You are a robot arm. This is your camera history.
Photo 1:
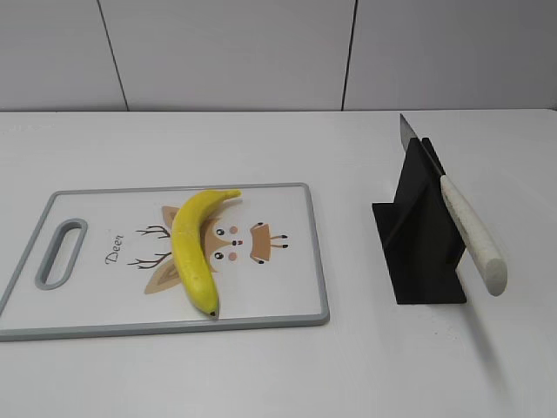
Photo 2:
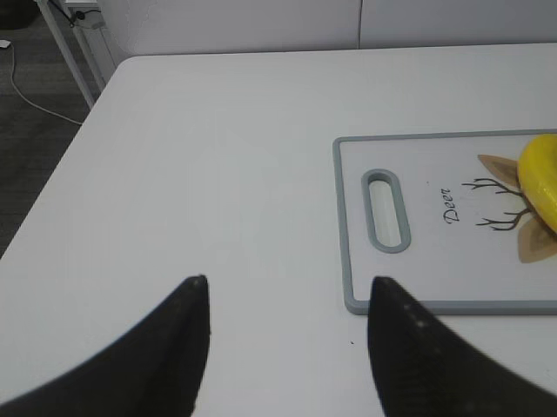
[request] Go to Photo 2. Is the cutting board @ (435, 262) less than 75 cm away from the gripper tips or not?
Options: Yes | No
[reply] Yes
